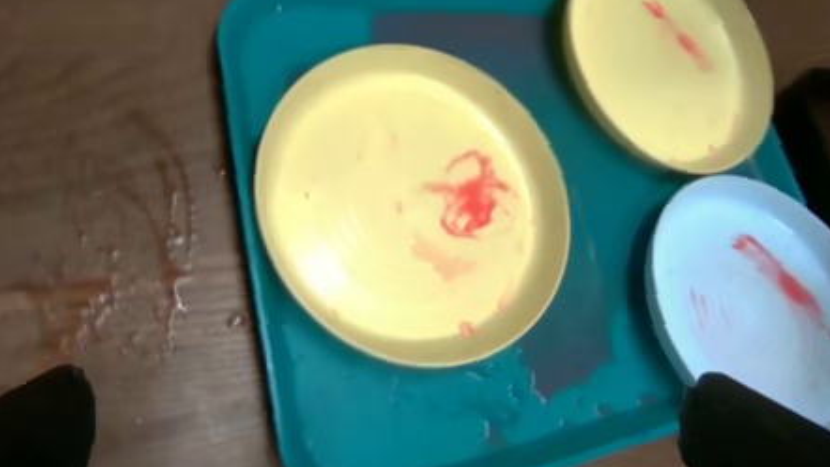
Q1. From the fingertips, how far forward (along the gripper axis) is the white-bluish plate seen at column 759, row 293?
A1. 10.5 inches from the fingertips.

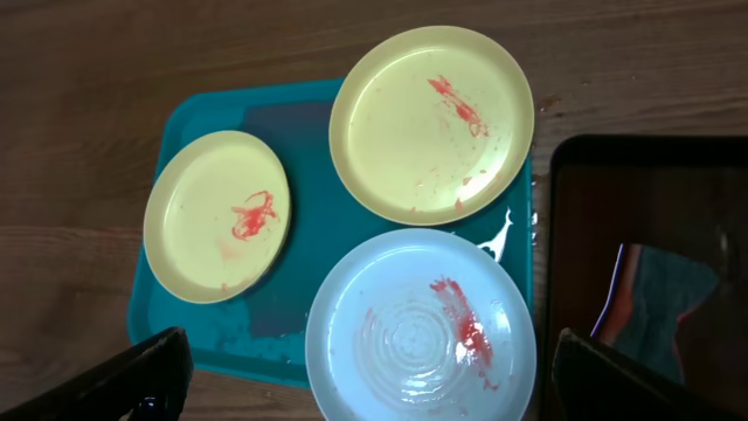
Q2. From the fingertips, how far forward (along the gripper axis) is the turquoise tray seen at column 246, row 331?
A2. 8.8 inches from the fingertips.

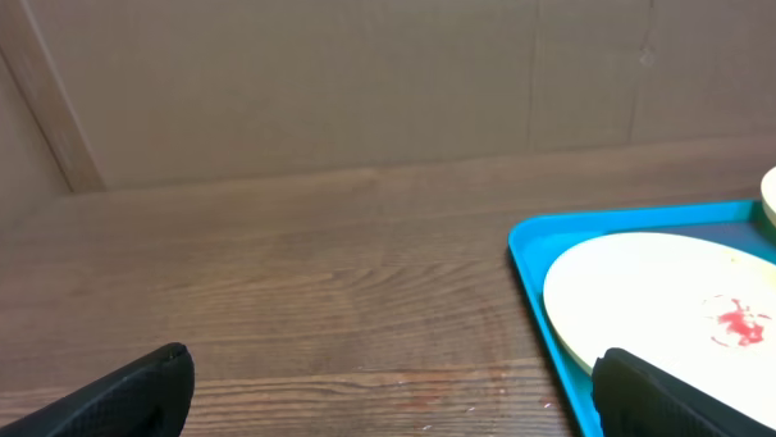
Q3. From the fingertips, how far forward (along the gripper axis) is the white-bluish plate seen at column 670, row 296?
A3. 7.6 inches from the fingertips.

